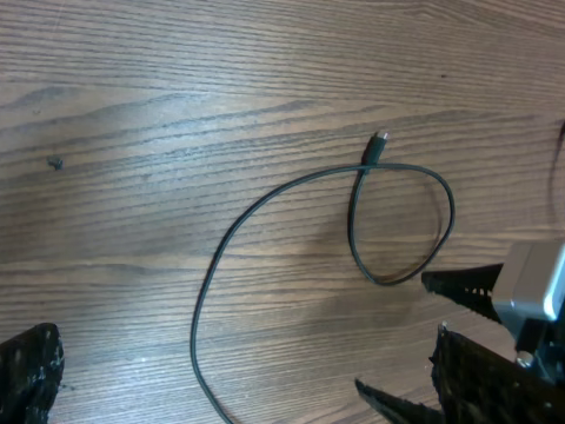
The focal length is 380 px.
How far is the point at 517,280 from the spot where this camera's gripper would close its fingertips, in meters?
0.146

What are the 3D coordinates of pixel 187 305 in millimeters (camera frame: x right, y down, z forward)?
(-76, 75, 301)

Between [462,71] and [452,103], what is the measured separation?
31 millimetres

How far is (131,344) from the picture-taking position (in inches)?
11.32

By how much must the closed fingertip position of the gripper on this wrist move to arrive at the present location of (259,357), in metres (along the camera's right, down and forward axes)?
(-0.012, 0.093, 0.238)

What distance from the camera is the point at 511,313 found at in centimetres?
17.9

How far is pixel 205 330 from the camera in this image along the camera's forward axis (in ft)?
1.017

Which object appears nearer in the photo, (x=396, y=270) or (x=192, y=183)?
(x=192, y=183)

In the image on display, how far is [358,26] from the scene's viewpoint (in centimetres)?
32.7

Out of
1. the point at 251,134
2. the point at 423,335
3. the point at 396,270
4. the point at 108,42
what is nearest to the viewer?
the point at 108,42

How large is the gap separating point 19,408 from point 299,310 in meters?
0.278

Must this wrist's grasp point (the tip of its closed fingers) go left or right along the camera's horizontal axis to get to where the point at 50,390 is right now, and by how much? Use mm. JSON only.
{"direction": "left", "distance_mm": 47}

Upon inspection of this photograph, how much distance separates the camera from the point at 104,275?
0.896 ft

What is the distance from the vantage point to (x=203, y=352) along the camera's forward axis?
312 mm

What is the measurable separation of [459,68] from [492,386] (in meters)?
0.364

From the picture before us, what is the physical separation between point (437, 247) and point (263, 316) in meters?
0.189

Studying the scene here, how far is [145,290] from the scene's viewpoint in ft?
0.940

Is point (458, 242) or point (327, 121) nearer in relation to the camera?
point (327, 121)

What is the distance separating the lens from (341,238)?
0.348m

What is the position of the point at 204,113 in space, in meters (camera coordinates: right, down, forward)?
(-0.060, -0.074, 0.287)

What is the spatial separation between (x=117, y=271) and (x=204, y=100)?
144mm

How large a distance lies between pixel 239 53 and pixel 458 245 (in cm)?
28.6

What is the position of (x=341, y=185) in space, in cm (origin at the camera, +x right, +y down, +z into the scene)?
(5.1, -2.3, 34.1)

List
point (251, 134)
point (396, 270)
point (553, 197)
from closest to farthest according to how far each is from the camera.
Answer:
point (251, 134) → point (396, 270) → point (553, 197)

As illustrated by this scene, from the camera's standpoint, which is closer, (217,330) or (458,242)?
(217,330)

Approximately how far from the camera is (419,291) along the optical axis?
392mm

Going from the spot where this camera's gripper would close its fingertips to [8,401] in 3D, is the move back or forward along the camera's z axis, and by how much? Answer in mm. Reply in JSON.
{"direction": "back", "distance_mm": 23}
